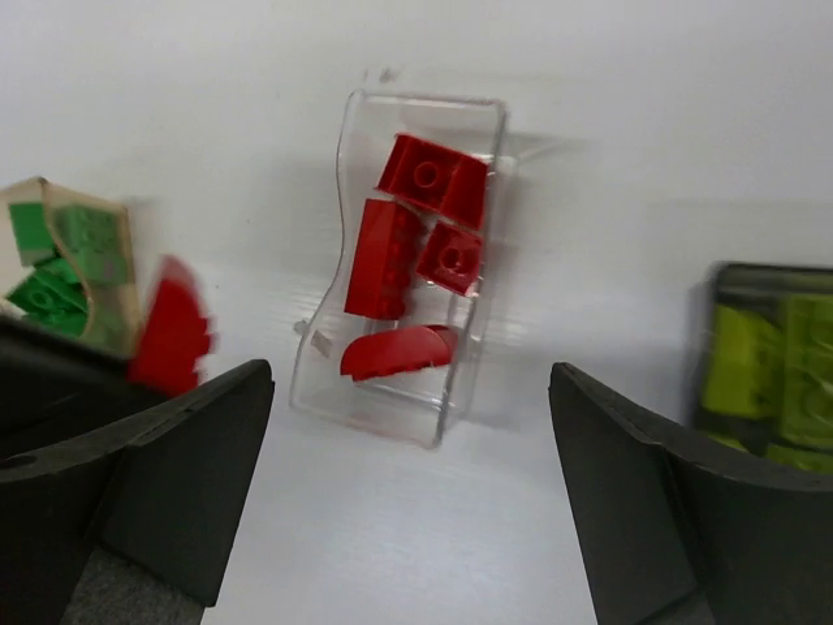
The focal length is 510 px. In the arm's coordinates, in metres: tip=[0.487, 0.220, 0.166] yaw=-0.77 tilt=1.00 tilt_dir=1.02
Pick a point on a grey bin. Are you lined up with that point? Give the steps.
Grey bin: pixel (708, 327)
Going straight down, the gripper lands at: (503, 364)
Offset right in the picture: about 0.100 m
Offset up in the picture: about 0.018 m
Picture right, in the arm's axes = (cos(yaw), sin(yaw)) = (cos(-0.77), sin(-0.77)) = (0.718, -0.696)
Picture up, in the arm's axes = (-sin(yaw), cos(yaw)) = (0.696, 0.718)
Move = offset right * picture right + offset up * picture up = 0.100 * (0.718, -0.696) + 0.018 * (0.696, 0.718) = (0.084, -0.057) m
New position = tip + move = (0.487, 0.220) + (0.084, -0.057) = (0.571, 0.163) m
Length of the move = sqrt(0.084^2 + (-0.057)^2) = 0.102 m
Lined up (within 0.02 m)? 0.102 >= 0.02, so no
